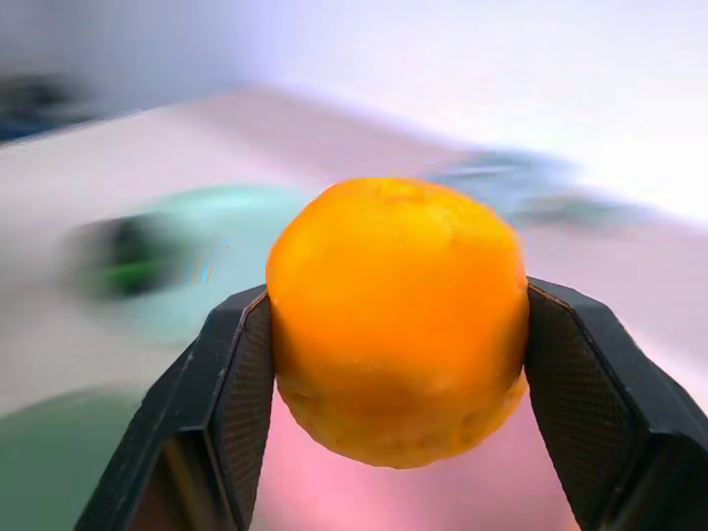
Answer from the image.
Q: From the camera, how far is the orange-yellow round fruit at (x=397, y=315)?
A: Maybe 0.078 meters.
Q: Please determine how far apart pixel (x=495, y=264) and the orange-yellow round fruit at (x=397, y=315) are.
A: roughly 0.021 meters
Q: need distance pixel (x=454, y=376) to pixel (x=583, y=323)
A: The distance is about 0.023 meters.
Q: the depth at pixel (x=454, y=376)?
A: That's 0.079 meters.
Q: What's the distance from my viewpoint to pixel (x=205, y=328)?
A: Close to 0.075 meters.
